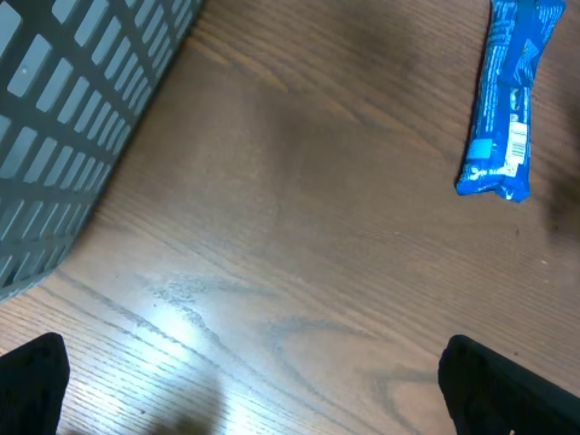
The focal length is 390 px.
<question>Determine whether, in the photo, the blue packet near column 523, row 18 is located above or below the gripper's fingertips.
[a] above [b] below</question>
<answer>[a]</answer>
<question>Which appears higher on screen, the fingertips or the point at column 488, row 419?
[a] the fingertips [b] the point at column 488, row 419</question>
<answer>[a]</answer>
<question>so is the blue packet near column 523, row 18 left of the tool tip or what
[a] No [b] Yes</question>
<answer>[a]</answer>
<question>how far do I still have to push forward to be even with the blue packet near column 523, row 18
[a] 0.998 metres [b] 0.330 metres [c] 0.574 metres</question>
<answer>[b]</answer>
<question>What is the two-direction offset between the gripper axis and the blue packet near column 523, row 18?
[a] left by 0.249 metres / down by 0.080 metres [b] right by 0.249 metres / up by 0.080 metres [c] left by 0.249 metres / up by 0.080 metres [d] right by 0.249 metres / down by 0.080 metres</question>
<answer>[b]</answer>
